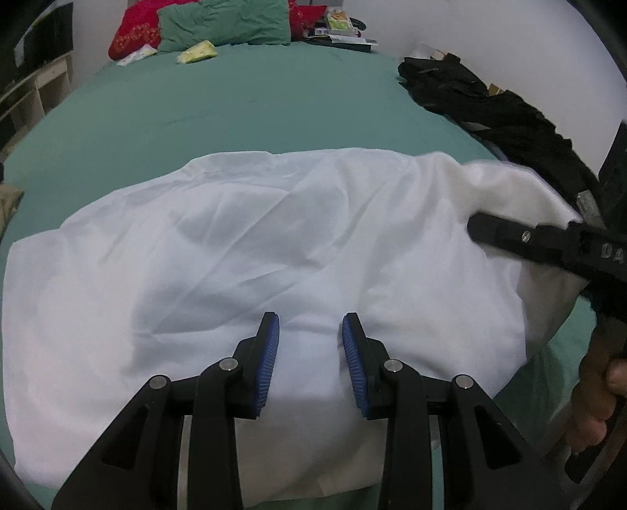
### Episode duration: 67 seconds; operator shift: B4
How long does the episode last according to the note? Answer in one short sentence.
The episode lasts 67 seconds.

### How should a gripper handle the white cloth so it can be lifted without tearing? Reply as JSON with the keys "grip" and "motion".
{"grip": "pinch an edge or fold gently but firmly", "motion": "lift slowly and smoothly without yanking"}

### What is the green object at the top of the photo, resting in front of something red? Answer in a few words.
A green pillow or cushion

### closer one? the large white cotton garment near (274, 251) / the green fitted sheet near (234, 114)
large white cotton garment

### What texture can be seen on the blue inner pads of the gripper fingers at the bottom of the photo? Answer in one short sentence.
The blue pads are covered in fine ridges.

